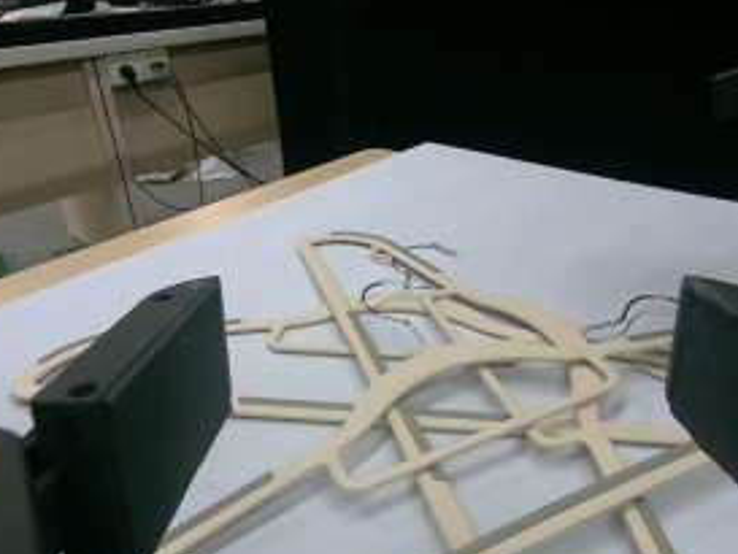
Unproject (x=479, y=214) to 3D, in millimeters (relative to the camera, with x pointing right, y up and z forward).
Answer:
(101, 56, 526)

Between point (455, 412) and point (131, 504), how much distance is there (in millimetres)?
247

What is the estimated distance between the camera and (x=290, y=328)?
38.5cm

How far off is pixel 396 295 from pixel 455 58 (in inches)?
32.10

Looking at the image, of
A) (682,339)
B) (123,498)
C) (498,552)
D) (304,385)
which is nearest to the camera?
(123,498)

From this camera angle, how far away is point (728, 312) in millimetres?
82

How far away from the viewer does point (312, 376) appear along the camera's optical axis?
341 millimetres

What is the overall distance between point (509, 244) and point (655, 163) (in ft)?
1.782

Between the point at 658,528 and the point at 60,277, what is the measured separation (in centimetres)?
48.1

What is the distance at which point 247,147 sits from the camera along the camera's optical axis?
1.924 metres

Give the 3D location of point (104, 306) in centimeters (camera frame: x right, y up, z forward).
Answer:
(-18.6, -2.1, 42.5)

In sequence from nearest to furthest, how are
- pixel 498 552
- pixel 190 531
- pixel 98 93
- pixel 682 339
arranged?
pixel 682 339 → pixel 498 552 → pixel 190 531 → pixel 98 93

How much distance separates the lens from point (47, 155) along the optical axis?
1539 mm

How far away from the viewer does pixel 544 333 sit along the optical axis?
355 millimetres

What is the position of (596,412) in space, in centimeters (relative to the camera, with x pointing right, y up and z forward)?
(11.6, -6.9, 29.4)

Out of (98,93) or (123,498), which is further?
(98,93)

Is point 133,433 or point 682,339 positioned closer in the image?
point 133,433

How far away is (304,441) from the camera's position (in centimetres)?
29.6

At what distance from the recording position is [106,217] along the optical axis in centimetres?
179.3

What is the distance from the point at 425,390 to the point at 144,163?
1586 millimetres

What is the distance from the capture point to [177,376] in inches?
3.24

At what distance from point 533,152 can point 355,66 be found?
0.491 meters

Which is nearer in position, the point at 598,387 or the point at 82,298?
the point at 598,387
